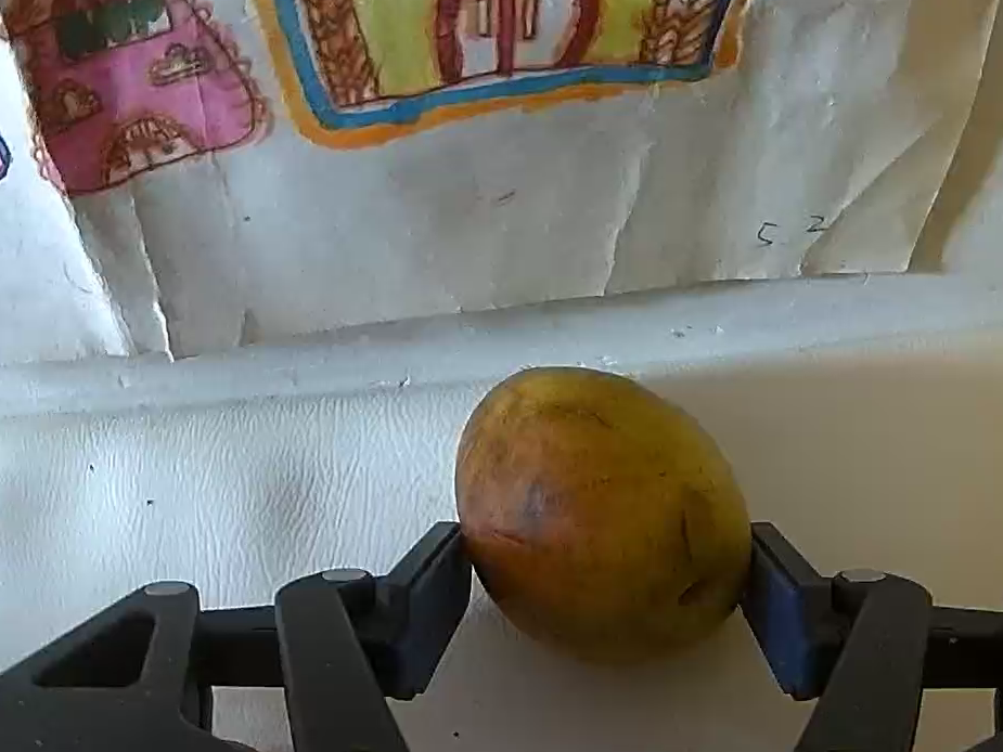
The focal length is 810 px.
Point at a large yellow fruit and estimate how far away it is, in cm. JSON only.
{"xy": [603, 511], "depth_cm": 11.2}
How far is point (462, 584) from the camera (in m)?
0.12
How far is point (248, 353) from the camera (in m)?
0.19
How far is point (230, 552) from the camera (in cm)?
17.0
